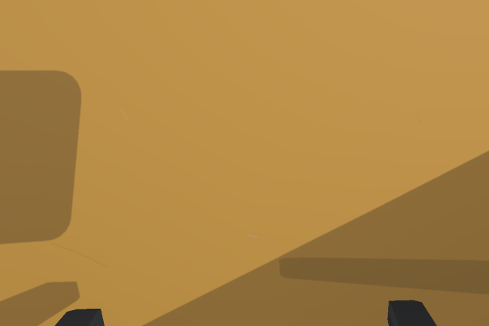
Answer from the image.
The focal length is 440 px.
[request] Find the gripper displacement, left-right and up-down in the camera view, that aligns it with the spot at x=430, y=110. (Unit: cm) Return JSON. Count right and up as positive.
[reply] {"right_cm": 4.3, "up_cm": 4.0}
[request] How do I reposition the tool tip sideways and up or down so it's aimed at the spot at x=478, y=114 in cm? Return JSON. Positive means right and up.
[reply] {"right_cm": 5.4, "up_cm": 3.9}
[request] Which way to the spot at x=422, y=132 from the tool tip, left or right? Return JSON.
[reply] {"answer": "right"}
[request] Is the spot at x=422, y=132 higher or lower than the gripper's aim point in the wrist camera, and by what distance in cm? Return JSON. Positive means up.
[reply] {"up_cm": 3.5}
